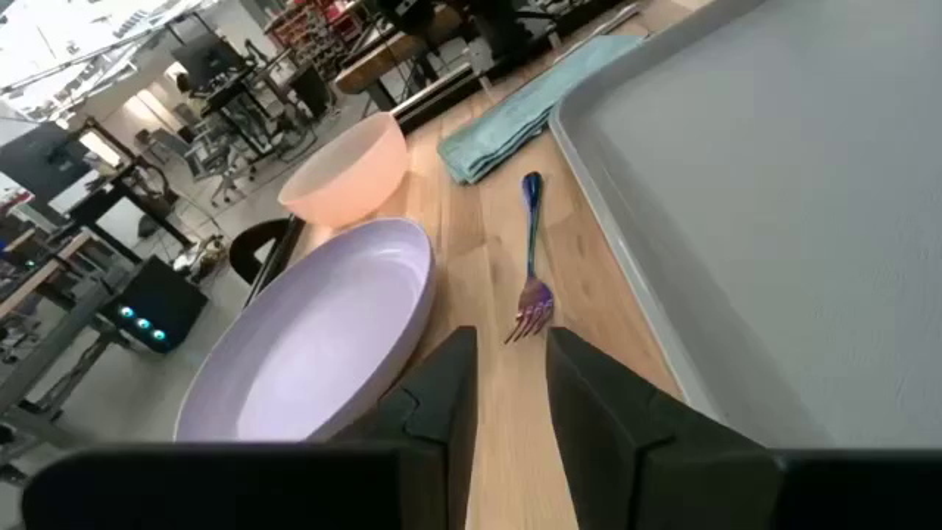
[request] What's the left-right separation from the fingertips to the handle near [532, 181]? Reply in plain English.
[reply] The off-center distance of the handle near [532, 181] from the gripper centerline is 38 millimeters to the right.
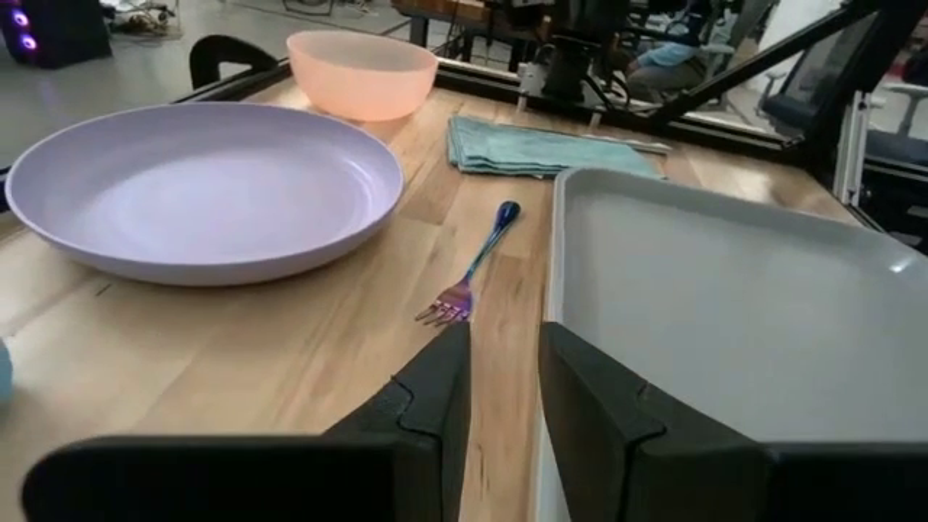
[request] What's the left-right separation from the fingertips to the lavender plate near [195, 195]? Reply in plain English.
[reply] The off-center distance of the lavender plate near [195, 195] from the gripper centerline is 218 millimeters to the left.
